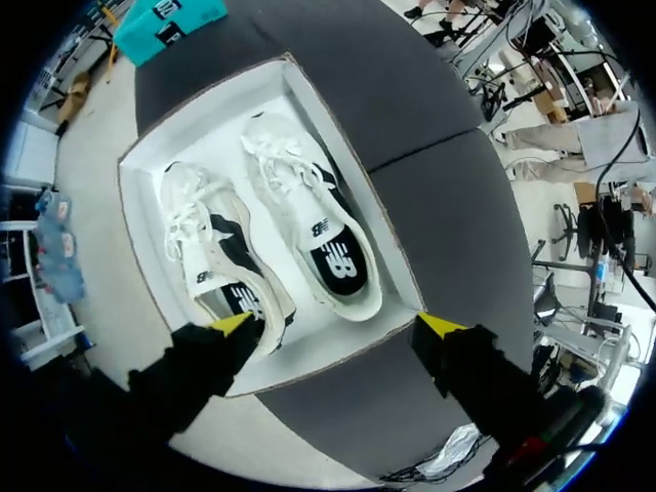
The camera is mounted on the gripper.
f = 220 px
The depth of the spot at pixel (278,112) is 29.6cm.
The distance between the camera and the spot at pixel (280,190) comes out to 22.2cm.
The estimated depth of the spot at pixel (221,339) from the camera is 6.6cm.
